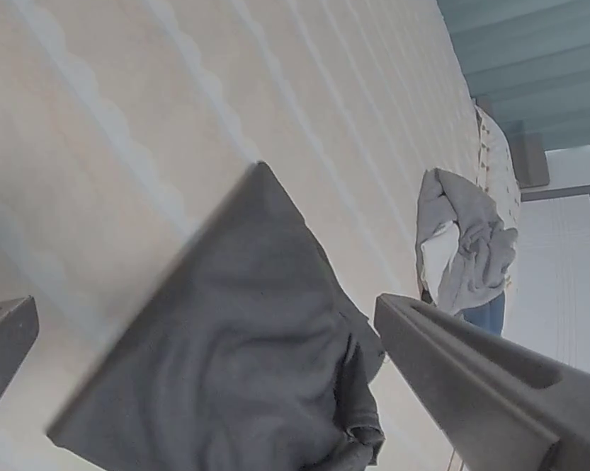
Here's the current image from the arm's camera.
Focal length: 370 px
Estimate how far pixel (6, 198) lies from pixel (297, 208) in the physical scene. Report lengths in centimeters. Answer: From pixel (297, 208) to pixel (6, 198) it is 21.9 centimeters.
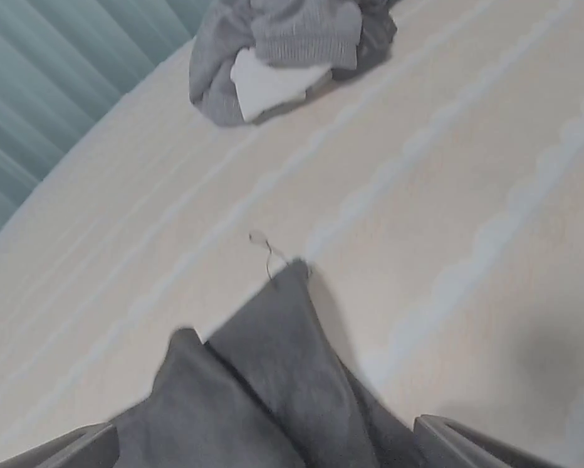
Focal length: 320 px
Estimate how far pixel (128, 420) lies from pixel (297, 312) in the physical scene. Report lengths in centimeters. Answer: From pixel (297, 312) to pixel (128, 420) it is 12.5 centimeters.
